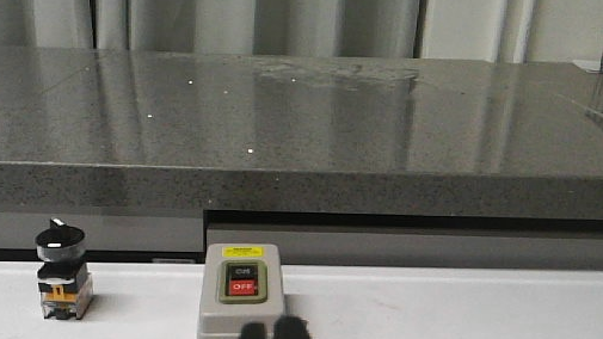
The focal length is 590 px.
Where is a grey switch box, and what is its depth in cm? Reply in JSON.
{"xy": [239, 302], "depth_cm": 39.5}
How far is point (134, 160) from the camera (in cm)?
51.2
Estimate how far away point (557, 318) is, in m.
0.48
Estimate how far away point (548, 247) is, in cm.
54.2
